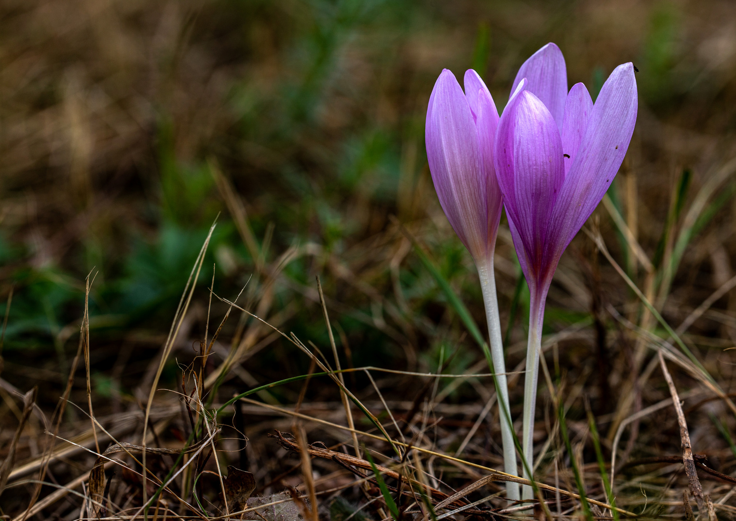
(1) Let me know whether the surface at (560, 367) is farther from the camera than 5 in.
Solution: Yes
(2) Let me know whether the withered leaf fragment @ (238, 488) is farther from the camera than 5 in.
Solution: Yes
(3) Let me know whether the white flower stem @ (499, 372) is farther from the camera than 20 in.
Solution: No
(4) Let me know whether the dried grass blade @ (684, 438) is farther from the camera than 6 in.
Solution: Yes
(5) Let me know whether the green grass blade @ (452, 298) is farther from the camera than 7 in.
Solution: Yes
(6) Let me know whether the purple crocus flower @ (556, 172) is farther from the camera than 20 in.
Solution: No
